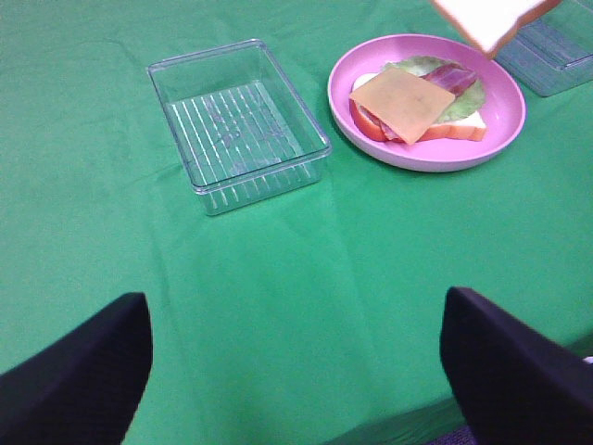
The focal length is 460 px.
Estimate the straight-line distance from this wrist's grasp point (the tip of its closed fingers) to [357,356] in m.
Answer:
0.253

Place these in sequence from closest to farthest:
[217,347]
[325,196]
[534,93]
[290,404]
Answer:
1. [290,404]
2. [217,347]
3. [325,196]
4. [534,93]

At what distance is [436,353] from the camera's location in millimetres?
357

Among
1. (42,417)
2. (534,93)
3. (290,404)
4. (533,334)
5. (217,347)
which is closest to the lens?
(42,417)

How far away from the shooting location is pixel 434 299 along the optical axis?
38.3 cm

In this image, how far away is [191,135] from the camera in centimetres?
49.5

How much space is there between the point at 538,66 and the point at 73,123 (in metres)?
0.531

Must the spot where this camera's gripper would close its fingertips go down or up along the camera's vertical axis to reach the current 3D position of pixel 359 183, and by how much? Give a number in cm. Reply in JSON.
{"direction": "up", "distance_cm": 5.1}

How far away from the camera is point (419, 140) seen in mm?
488

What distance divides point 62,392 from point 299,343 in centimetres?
29.6

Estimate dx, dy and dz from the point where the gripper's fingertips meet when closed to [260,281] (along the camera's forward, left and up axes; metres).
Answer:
(0.270, 0.029, -0.036)

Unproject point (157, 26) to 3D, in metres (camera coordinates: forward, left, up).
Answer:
(0.619, 0.184, 0.236)

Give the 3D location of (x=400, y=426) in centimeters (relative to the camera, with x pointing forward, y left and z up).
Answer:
(34.0, -7.8, -16.5)

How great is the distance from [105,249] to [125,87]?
0.738 ft

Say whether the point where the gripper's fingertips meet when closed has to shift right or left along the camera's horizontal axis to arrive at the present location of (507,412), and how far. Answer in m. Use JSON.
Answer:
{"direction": "right", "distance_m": 0.042}

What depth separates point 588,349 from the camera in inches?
15.54

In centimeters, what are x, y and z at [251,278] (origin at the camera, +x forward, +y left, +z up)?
(39.2, 3.7, -6.6)

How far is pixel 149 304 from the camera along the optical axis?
1.237 feet

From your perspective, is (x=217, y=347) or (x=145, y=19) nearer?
(x=217, y=347)

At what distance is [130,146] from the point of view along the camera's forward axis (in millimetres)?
485

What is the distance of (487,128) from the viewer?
0.499 meters

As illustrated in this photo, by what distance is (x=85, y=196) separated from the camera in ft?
1.456

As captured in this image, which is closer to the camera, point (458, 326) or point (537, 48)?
point (458, 326)

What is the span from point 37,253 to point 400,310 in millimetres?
317

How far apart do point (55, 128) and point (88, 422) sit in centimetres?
48.3

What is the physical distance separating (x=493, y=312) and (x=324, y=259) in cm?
30.5

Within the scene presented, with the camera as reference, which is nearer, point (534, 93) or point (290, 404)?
point (290, 404)
